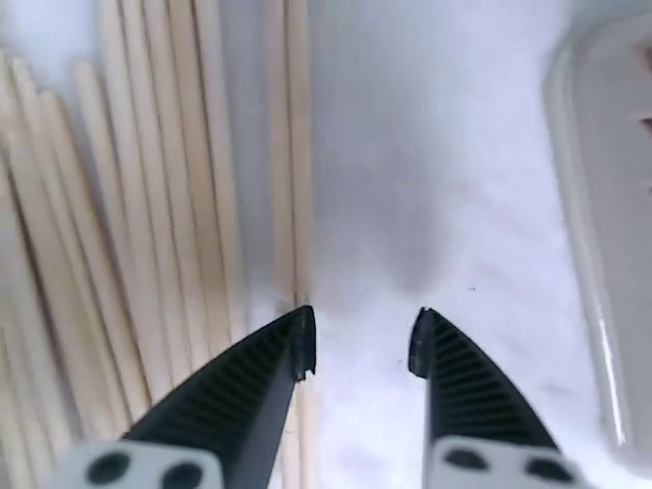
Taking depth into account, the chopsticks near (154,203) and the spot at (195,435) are 2.8 in apart.
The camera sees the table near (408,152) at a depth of 5.3 in.
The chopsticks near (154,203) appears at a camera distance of 5.1 in.
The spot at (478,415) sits 3.5 in from the camera.
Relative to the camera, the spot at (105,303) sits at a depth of 5.3 in.
